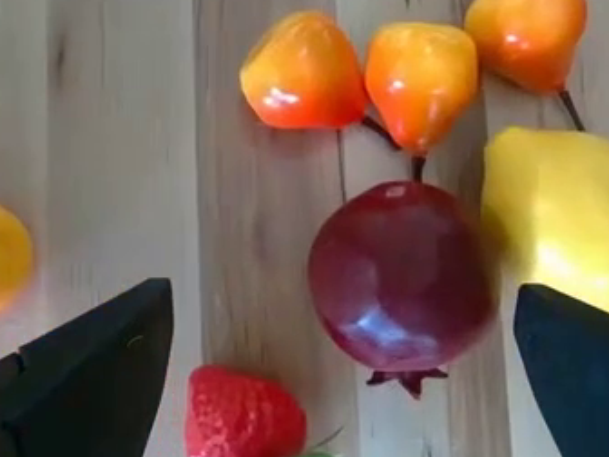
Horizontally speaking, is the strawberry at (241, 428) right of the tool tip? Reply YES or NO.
NO.

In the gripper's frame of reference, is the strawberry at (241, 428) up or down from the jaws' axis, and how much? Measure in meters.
It's 0.043 m down.

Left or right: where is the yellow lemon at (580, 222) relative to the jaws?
Right, no doubt.

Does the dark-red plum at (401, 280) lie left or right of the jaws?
Easy: right.

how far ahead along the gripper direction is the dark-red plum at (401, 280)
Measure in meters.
Something like 0.021 m.

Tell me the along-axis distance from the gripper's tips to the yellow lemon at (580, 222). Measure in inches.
Around 1.3 in to go.

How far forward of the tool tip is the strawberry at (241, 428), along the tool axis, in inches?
The strawberry at (241, 428): 0.8 in.

